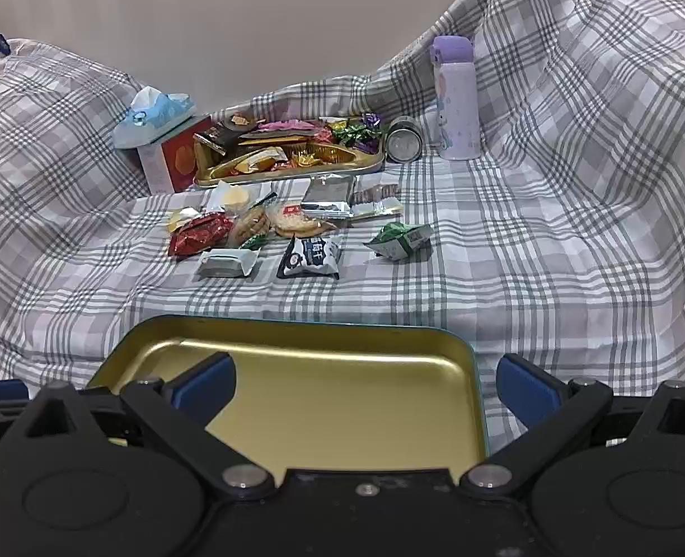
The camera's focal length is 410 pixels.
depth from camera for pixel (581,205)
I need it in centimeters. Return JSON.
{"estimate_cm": 41}
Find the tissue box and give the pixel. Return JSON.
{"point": [169, 145]}
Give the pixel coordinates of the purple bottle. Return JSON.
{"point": [455, 97]}
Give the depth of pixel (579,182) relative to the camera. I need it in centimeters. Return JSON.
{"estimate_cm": 41}
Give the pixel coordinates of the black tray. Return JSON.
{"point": null}
